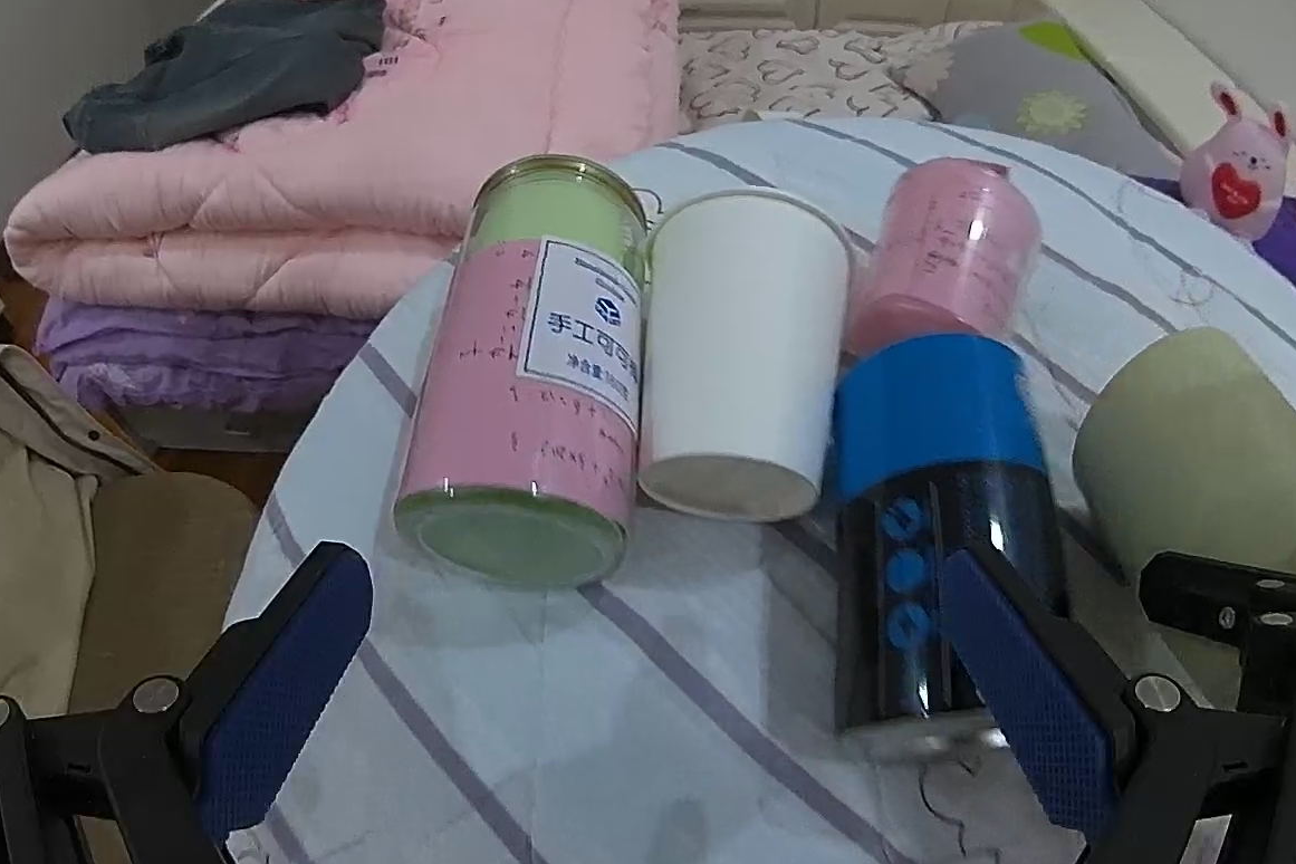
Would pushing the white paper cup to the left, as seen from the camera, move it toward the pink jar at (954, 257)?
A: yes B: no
B: no

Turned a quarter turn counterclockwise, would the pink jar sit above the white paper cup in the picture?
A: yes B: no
A: yes

